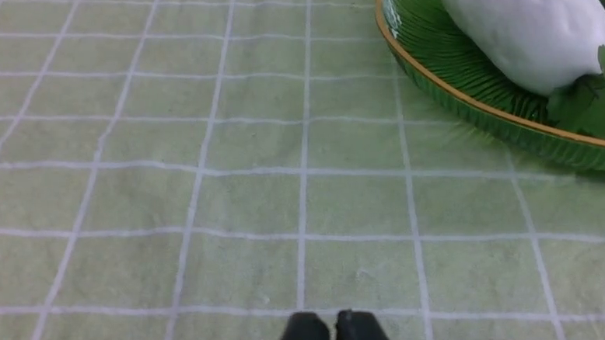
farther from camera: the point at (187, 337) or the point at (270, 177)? point at (270, 177)
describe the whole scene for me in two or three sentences A pale green cloth with a white grid pattern fills most of the view. At the upper right, a green ribbed dish with a brown rim is partly cut off by the frame, holding a large whitish item and something leafy green. Two dark tips, probably the gripper's, show at the bottom edge.
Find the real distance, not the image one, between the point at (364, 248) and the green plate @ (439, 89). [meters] 0.082
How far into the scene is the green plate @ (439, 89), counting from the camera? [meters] 0.313
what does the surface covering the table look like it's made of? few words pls Looks like fabric, a checked cloth
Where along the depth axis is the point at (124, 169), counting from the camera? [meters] 0.320
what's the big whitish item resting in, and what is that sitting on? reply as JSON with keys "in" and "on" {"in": "green dish with a brown rim", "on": "green and white checked cloth"}
